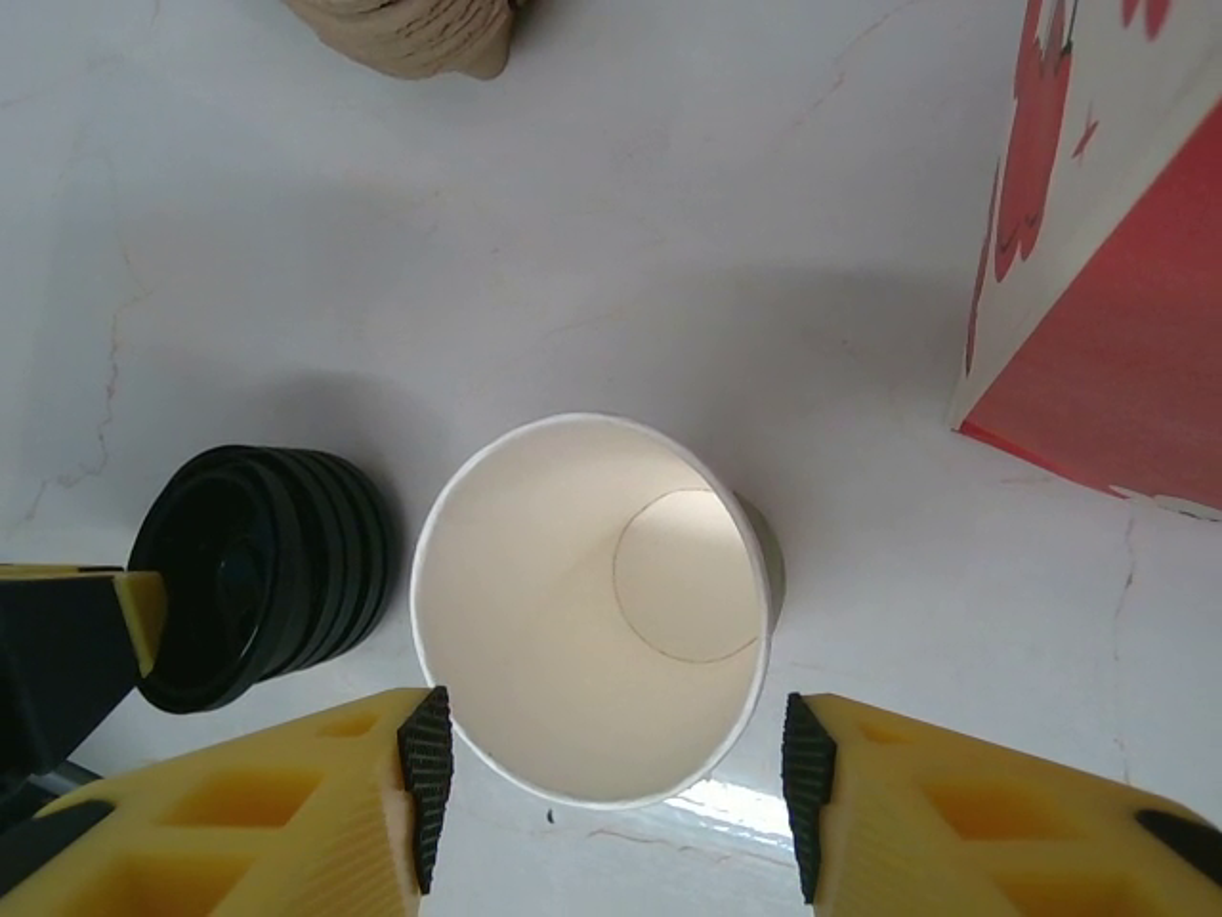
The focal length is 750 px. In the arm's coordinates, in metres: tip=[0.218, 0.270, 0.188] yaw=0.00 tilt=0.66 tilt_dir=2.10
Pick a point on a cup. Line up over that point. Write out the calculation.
Cup: at (600, 583)
Where the gripper would land: (803, 604)
Error right in the picture: about -0.068 m
Error up in the picture: about 0.006 m
Picture right, in the arm's axes = (cos(yaw), sin(yaw)) = (cos(0.00), sin(0.00)) = (1.000, 0.000)
Picture up, in the arm's axes = (-sin(yaw), cos(yaw)) = (0.000, 1.000)
Move = error right * picture right + error up * picture up = -0.068 * (1.000, 0.000) + 0.006 * (0.000, 1.000) = (-0.068, 0.006) m
New position = tip + move = (0.218, 0.270) + (-0.068, 0.006) = (0.150, 0.276) m
Distance to move = sqrt((-0.068)^2 + 0.006^2) = 0.068 m
Already lined up (within 0.02 m)? 0.068 >= 0.02, so no
